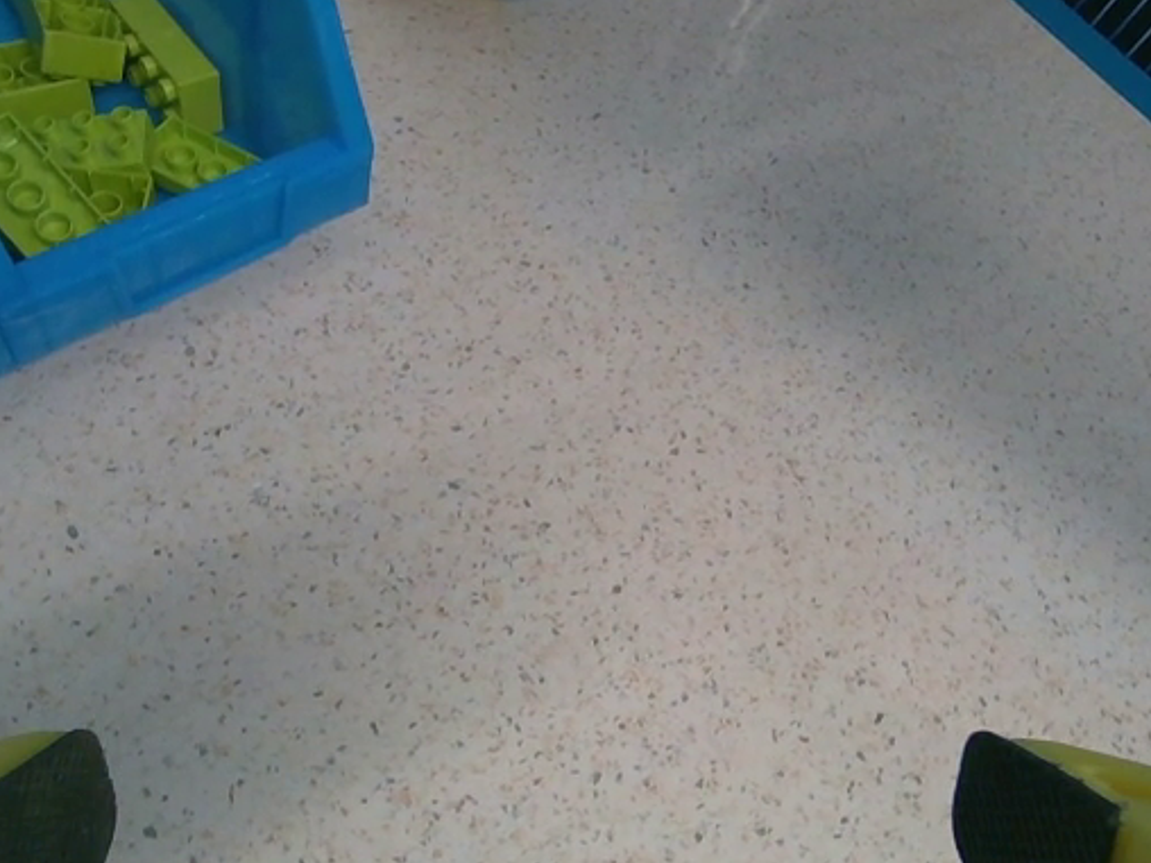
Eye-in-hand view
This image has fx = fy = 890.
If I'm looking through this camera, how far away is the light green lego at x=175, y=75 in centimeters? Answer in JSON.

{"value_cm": 37.5}

